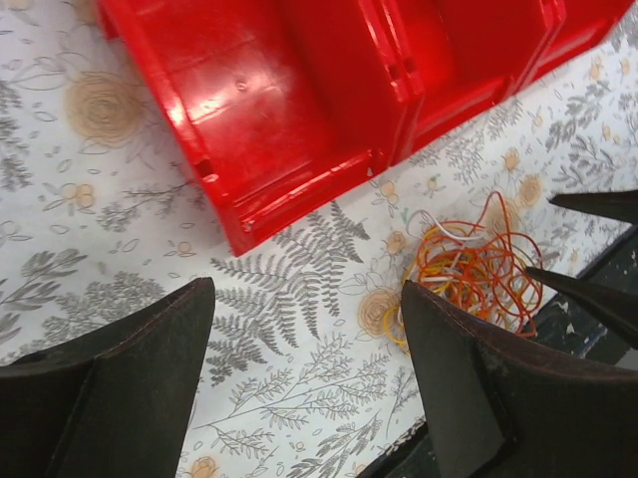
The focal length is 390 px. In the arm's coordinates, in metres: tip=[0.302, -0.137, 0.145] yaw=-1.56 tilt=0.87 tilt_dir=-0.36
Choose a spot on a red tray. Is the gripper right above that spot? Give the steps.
Red tray: at (291, 100)
Going straight down, the gripper lands at: (236, 253)
Error right in the picture ≈ 0.036 m
Error up in the picture ≈ 0.104 m
Picture right, in the arm's axes = (cos(yaw), sin(yaw)) = (cos(-1.56), sin(-1.56)) = (0.011, -1.000)
Picture up, in the arm's axes = (-sin(yaw), cos(yaw)) = (1.000, 0.011)
Move = error right · picture right + error up · picture up = 0.036 · (0.011, -1.000) + 0.104 · (1.000, 0.011) = (0.104, -0.035) m
Goal = tip + move = (0.302, -0.137) + (0.104, -0.035) = (0.406, -0.172) m
Length of the move = √(0.104² + (-0.035)²) = 0.110 m
Lined up (within 0.02 m)? 0.110 ≥ 0.02, so no
